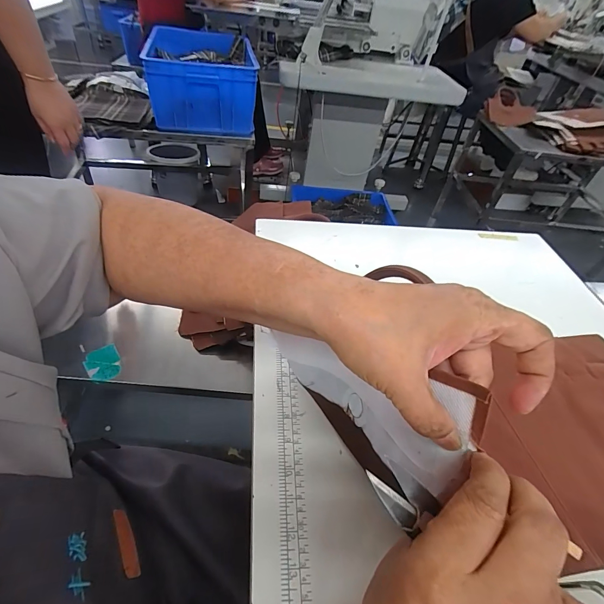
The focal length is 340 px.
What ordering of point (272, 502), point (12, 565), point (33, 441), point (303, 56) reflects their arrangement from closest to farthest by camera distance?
1. point (12, 565)
2. point (33, 441)
3. point (272, 502)
4. point (303, 56)

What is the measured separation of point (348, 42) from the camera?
1691mm

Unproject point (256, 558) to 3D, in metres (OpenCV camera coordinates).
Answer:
(-0.037, 0.203, 0.259)

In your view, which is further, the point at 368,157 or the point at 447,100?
the point at 368,157

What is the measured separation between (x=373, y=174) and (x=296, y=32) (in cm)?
130.5

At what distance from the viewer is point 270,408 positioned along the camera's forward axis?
35.3 cm

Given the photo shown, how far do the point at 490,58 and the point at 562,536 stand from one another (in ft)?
8.485

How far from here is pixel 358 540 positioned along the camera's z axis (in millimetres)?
276

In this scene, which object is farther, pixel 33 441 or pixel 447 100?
pixel 447 100

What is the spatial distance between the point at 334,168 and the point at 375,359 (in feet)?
6.096

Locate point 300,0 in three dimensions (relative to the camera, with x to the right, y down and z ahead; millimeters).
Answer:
(-15, -1499, 1808)

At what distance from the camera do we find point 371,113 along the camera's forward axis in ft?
5.772

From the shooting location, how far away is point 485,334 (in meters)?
0.187

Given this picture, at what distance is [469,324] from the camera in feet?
0.608

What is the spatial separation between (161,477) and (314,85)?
1515 mm

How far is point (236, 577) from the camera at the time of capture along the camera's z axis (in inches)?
14.59

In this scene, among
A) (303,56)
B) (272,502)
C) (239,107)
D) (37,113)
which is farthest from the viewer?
(303,56)

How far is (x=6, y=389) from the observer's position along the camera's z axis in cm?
19.7

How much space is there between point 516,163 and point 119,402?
1937 millimetres

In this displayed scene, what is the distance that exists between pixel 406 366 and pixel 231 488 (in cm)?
38.0

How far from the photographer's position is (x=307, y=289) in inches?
7.80

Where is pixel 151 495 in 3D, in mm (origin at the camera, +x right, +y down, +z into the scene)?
(-183, 235, 393)

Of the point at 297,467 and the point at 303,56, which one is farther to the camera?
the point at 303,56
